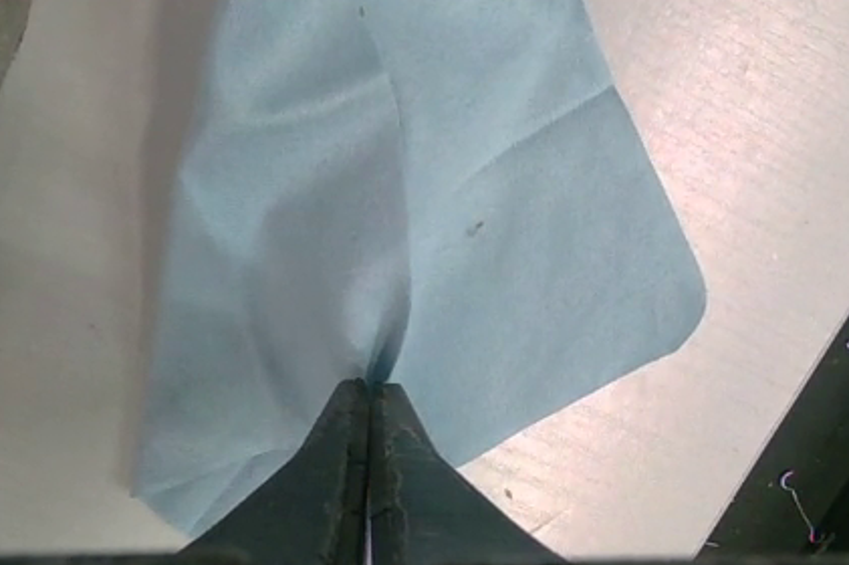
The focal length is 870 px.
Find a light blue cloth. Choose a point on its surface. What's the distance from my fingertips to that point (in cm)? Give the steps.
Where the fingertips would meet: at (369, 401), depth ~ 14.9 cm
Light blue cloth: at (426, 241), depth ~ 15.9 cm
Forward = object depth - fingertip depth = 15.9 - 14.9 = 1.0 cm
Right of the fingertips ~ 1.0 cm
Down from the fingertips ~ -2.8 cm
Straight-line distance = sqrt(forward**2 + right**2 + down**2) = sqrt(1.0**2 + 1.0**2 + (-2.8)**2) = 3.1 cm
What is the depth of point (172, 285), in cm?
16.2
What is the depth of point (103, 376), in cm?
16.9
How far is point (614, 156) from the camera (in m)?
0.161
